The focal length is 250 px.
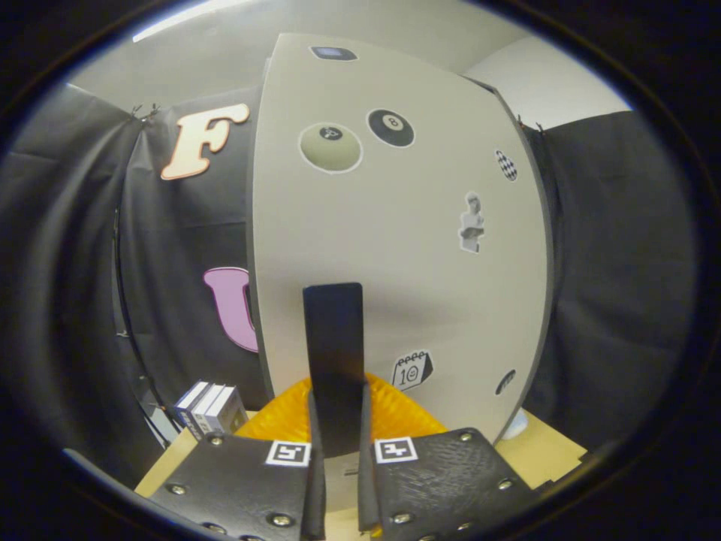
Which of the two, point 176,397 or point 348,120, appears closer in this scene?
point 348,120

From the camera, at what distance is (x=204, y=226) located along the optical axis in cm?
56.2

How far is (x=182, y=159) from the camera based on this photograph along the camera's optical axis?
54.0cm

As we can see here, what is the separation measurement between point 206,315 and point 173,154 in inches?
23.71

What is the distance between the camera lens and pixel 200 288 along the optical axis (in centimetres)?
56.0

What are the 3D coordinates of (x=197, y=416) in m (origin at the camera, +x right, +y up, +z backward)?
(-0.312, -0.327, -0.318)

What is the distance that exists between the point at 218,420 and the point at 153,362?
0.39 m

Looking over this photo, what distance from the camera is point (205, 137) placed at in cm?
55.2

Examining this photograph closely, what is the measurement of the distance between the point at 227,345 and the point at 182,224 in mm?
411

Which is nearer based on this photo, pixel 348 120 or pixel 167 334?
pixel 348 120

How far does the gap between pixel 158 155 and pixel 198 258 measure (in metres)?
0.47

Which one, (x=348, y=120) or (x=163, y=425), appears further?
(x=163, y=425)

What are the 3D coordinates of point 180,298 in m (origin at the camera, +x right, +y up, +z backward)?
(-0.495, -0.085, -0.546)

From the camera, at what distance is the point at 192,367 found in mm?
547

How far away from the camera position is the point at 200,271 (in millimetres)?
560

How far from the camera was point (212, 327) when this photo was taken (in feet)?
1.86

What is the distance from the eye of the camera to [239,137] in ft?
1.89

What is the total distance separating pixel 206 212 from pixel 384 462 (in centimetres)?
71.2

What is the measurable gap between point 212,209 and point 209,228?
6.4 centimetres

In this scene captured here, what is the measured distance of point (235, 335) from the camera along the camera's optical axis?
22.62 inches

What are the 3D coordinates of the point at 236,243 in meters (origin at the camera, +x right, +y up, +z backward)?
(-0.318, 0.085, -0.578)
